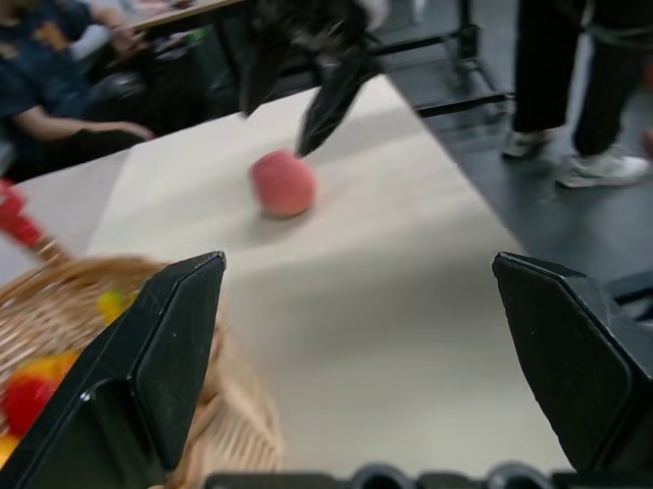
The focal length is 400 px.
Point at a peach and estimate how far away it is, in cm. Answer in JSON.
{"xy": [283, 182], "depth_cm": 36.8}
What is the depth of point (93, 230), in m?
0.493
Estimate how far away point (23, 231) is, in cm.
22.6
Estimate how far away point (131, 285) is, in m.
0.247
